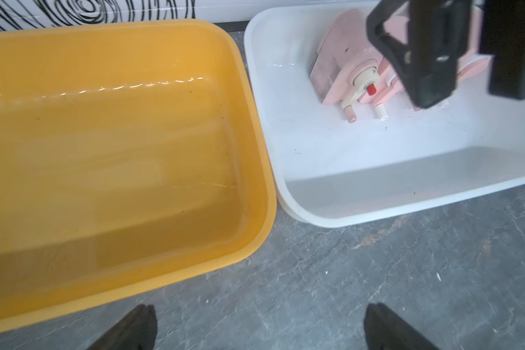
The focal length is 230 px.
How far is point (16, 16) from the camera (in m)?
0.30
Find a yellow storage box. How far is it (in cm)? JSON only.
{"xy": [84, 148], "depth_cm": 26.4}
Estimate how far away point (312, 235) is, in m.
0.27
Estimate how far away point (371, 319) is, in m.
0.10
